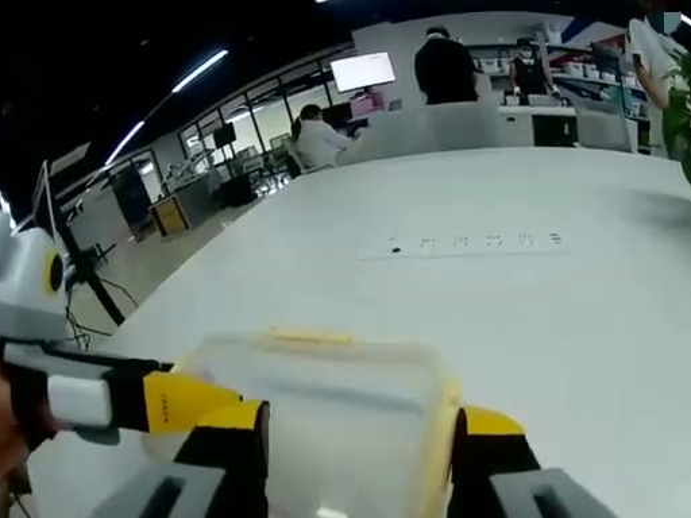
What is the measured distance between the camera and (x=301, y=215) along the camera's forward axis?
1.996 feet

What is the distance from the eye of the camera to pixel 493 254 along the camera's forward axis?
0.298 metres

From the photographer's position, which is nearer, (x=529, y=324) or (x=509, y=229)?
(x=529, y=324)

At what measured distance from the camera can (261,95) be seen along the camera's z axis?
5.035 metres

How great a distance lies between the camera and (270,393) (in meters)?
0.197

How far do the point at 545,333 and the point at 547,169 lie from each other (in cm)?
51.0

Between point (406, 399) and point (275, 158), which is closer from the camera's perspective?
point (406, 399)

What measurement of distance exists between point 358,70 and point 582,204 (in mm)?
2723

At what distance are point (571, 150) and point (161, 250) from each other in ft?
16.636

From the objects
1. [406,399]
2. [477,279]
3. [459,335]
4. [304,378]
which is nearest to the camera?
[406,399]

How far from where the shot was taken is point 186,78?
3516 millimetres

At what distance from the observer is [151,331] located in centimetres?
36.8

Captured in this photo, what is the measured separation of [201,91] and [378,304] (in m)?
6.391

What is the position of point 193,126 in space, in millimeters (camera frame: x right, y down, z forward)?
(-3459, -3039, 5281)

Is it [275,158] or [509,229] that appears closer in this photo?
[509,229]

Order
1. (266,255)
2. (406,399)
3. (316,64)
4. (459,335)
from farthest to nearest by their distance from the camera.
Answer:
(316,64) → (266,255) → (459,335) → (406,399)

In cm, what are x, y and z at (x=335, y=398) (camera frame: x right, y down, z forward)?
(-0.7, 9.4, 17.5)

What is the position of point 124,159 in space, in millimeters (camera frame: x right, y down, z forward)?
(-5106, -2340, 4800)

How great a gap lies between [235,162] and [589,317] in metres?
5.743

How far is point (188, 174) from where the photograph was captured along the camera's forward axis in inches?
188.24

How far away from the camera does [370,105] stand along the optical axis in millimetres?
2614

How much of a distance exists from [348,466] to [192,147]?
6.761 meters

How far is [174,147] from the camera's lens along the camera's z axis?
5.622 m
